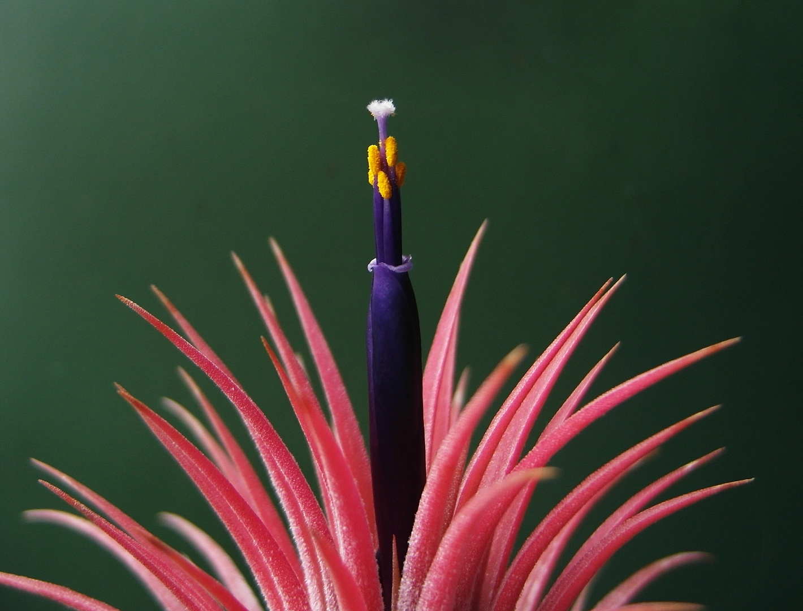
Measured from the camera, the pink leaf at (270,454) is 0.076 m away.
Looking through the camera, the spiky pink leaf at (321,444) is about 0.068 m away.
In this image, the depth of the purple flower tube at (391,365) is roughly 0.075 m.
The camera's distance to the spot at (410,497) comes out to 0.075 m.
